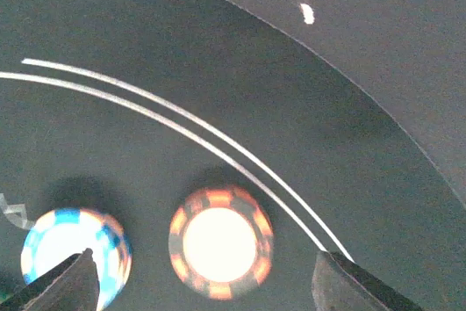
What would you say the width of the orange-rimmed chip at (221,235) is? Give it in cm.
About 3.9cm
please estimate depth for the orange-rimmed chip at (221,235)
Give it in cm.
About 12.9cm
